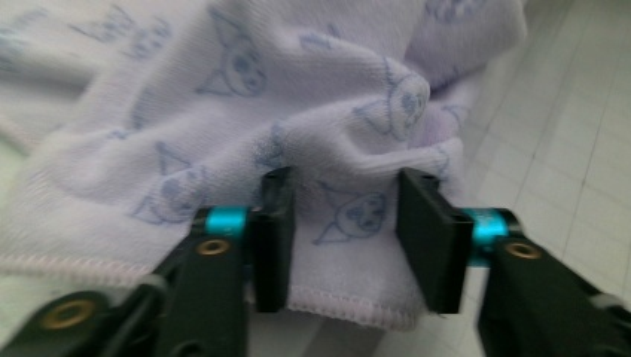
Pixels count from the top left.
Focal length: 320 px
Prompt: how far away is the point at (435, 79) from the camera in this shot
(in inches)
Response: 5.9 inches

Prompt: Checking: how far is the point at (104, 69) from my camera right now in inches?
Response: 5.6 inches

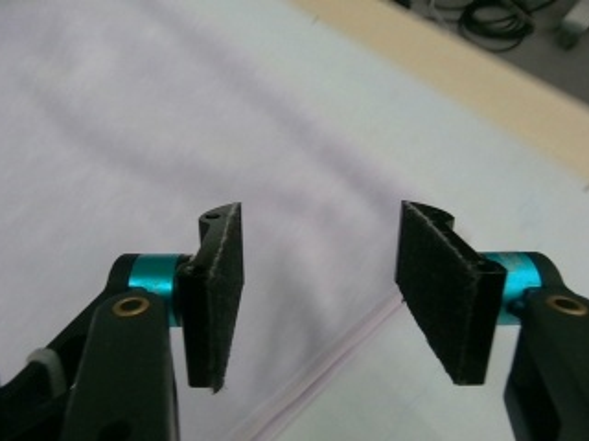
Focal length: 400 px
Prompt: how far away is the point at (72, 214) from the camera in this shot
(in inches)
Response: 8.0 inches

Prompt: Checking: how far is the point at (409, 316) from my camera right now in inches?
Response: 7.0 inches

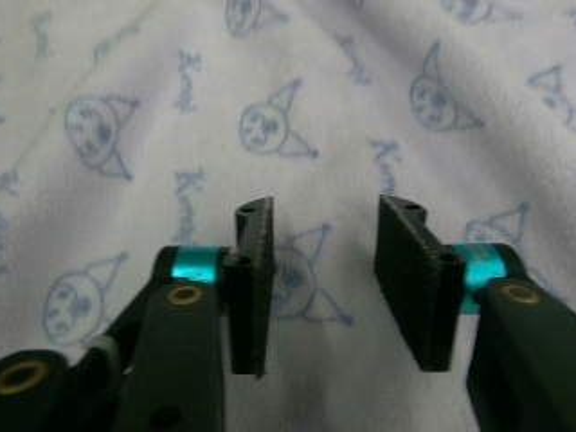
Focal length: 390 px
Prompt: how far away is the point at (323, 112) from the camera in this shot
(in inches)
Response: 5.5 inches

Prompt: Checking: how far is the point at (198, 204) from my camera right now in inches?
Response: 4.5 inches

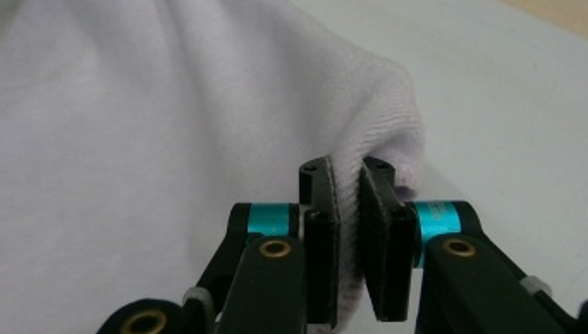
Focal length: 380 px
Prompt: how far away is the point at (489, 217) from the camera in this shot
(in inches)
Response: 6.6 inches

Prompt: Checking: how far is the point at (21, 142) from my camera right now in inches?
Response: 9.6 inches

